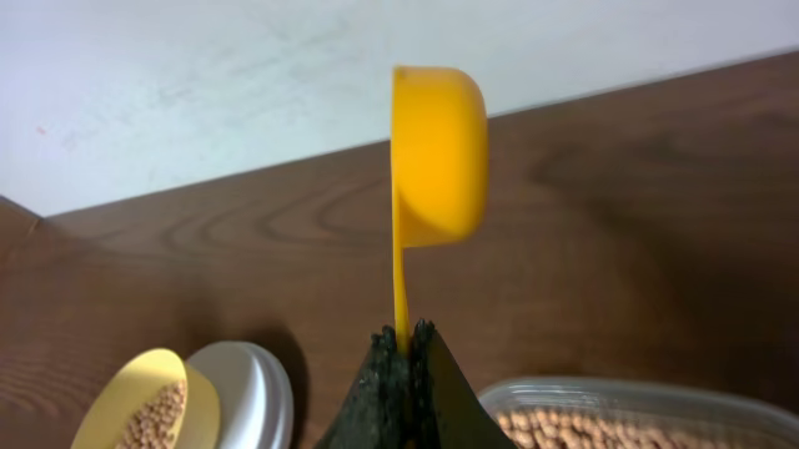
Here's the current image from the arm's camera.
[INFO] the bright yellow scoop at pixel (440,126) forward separation from the gripper tips along the tool axis: 4.7 cm
[INFO] the bright yellow scoop at pixel (440,126) lateral offset from jaws: right: 1.3 cm
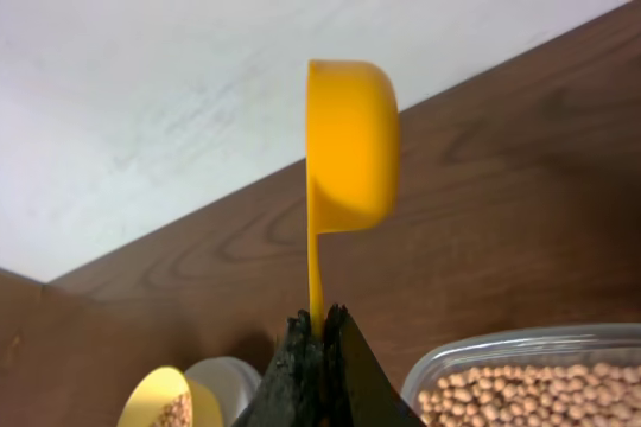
[INFO] the bright yellow scoop at pixel (363,172) forward separation from the gripper tips along the tool axis: 3.7 cm
[INFO] the bright yellow scoop at pixel (363,172) lateral offset from jaws: right: 1.6 cm
